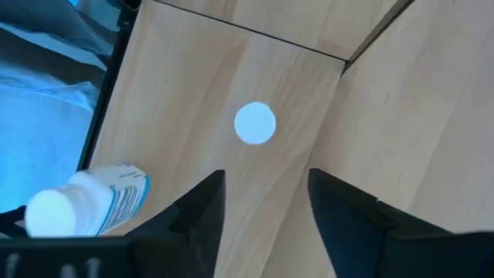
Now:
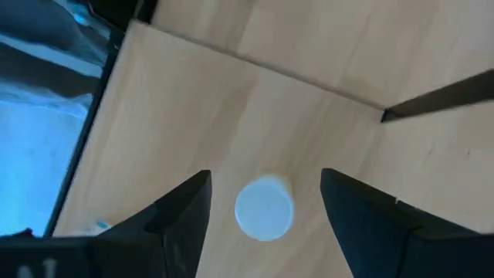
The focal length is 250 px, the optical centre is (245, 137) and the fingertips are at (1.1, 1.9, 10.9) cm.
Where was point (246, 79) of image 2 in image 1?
[239, 41]
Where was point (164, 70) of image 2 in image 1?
[173, 38]
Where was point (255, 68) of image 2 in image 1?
[246, 33]
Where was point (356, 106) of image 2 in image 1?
[324, 59]
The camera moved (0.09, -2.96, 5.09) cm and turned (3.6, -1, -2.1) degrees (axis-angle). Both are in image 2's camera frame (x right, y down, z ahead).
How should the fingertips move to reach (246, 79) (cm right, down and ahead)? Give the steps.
Same point in image 1: (239, 41)
Lens distortion: small
With the camera's turn undone = (239, 41) rotated by (-3.6, 1, 2.1) degrees = (247, 59)
Shift in y = 59 - 79 = -20 px
Pixels from centre = 59 - 137 = -78 px
Depth = (focal length * move down - pixels from centre * move ahead) / shift = (250 * (-2.96) - (-78) * 5.09) / (-20) = (-740 - (-397.02)) / (-20) = -342.98 / (-20) = 17.1 cm
Right of the camera = (x - centre x) * depth / focal length = (246 - 245) * 17.1 / 250 = 0.1 cm
Down from the camera = (y - centre y) * depth / focal length = (79 - 137) * 17.1 / 250 = -4.0 cm
From the fingertips = (right, down, depth) - fingertips = (0.1, -4.0, 17.1) - (1.1, 1.9, 10.9) = (-1.0, -5.9, 6.2) cm
Between the fingers? no
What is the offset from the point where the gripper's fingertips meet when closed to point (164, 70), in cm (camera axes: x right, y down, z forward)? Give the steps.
Same point in image 1: (173, 38)
Lens distortion: small
With the camera's turn undone = (173, 38) rotated by (-3.6, 1, 2.1) degrees = (183, 54)
Shift in x = 183 - 164 = 19 px
Pixels from centre = 183 - 245 = -62 px
Depth = (focal length * move right - pixels from centre * move ahead) / shift = (250 * 0.09 - (-62) * 5.09) / 19 = (22.5 - (-315.58)) / 19 = 338.08 / 19 = 17.8 cm
Right of the camera = (x - centre x) * depth / focal length = (164 - 245) * 17.8 / 250 = -5.8 cm
Down from the camera = (y - centre y) * depth / focal length = (70 - 137) * 17.8 / 250 = -4.8 cm
From the fingertips = (right, down, depth) - fingertips = (-5.8, -4.8, 17.8) - (1.1, 1.9, 10.9) = (-6.9, -6.7, 6.9) cm
Between the fingers? no
